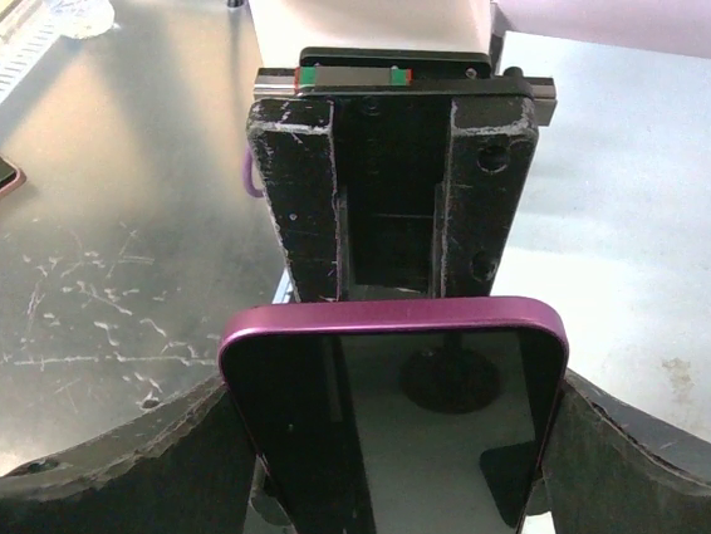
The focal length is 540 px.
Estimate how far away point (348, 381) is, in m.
0.110
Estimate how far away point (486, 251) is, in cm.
15.2
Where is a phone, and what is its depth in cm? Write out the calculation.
Position in the image: (393, 395)
Edge pixels: (255, 447), (546, 438)
Apparent size = sqrt((546 - 255)^2 + (447 - 438)^2) = 291 px
Physical size: about 6.6 cm
Distance from the camera = focal length * physical size / apparent size = 540 * 6.6 / 291 = 12.2 cm
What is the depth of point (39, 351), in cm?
39.2
